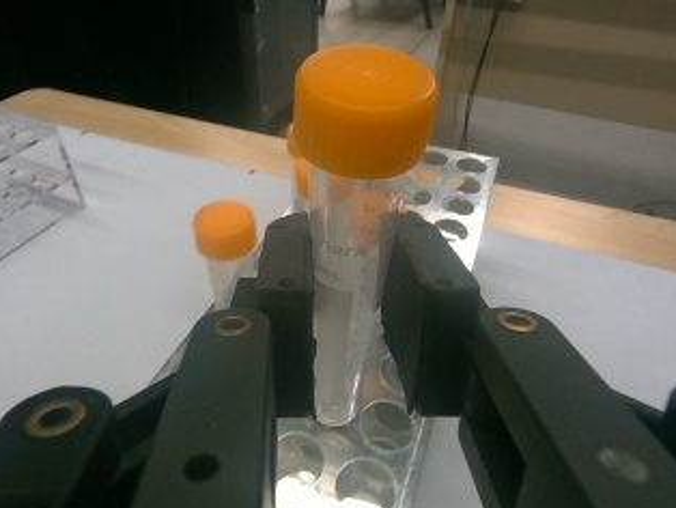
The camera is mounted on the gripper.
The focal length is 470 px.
In a horizontally mirrored copy of this shot, the orange cap at [367, 91] sits on which side of the orange-capped tube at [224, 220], left or right?

Left

Because of the orange-capped tube, which side of the frame is the safe lane, right or left?

Right

Moving straight at a fixed speed, which of the orange-capped tube or the orange cap at [367, 91] would take the camera fewer seconds to touch?

The orange cap

First claim: the orange cap at [367, 91] is closer to the camera than the orange-capped tube. Second claim: the orange-capped tube is closer to the camera than the orange cap at [367, 91]. Which should be accepted, the first claim or the second claim?

The first claim

